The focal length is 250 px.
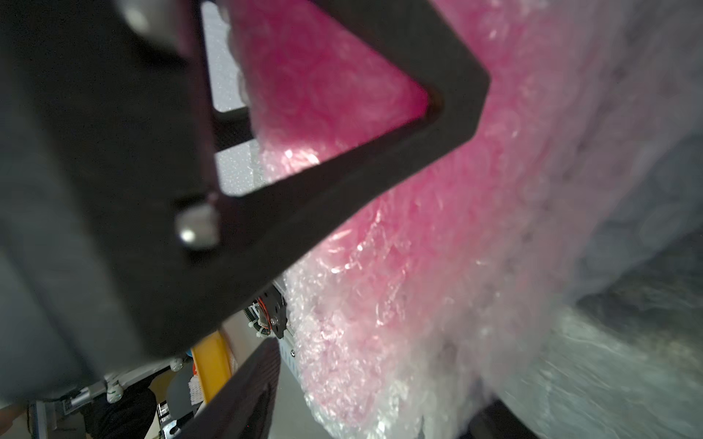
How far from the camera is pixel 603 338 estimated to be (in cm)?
9.9

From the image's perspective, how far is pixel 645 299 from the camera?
8.9cm

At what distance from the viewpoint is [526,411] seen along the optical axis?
0.128 meters

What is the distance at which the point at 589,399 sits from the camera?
0.107 meters

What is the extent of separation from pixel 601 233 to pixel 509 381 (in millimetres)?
84

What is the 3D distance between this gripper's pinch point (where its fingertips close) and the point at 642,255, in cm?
10.8

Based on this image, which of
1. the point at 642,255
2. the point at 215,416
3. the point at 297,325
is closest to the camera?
the point at 215,416

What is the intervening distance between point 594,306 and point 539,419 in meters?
0.066

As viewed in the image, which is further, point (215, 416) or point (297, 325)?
point (297, 325)

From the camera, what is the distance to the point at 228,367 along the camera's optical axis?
0.674 metres

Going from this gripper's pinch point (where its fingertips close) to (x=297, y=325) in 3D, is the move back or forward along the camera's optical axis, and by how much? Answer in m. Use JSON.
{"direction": "forward", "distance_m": 0.038}

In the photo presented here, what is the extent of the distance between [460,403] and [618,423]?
80 millimetres

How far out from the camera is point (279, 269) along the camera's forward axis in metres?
0.048

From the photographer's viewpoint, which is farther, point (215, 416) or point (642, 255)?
point (642, 255)

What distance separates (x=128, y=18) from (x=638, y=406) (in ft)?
0.589

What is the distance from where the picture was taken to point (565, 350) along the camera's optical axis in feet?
0.361

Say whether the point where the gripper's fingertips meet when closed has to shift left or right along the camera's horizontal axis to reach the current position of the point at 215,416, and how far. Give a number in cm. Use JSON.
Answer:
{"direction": "left", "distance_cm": 3.7}

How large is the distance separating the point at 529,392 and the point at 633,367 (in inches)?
1.80

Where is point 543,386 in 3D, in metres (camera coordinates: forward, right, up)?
(0.120, 0.093, -0.079)

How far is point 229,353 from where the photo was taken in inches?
27.53

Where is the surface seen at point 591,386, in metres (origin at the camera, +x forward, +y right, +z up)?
(0.106, 0.102, -0.069)

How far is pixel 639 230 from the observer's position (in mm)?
86

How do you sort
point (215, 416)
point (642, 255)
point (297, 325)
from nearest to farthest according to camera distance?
point (215, 416) < point (642, 255) < point (297, 325)

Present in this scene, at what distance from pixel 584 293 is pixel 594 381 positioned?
0.122 ft

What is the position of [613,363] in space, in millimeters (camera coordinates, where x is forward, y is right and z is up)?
(99, 105, -56)
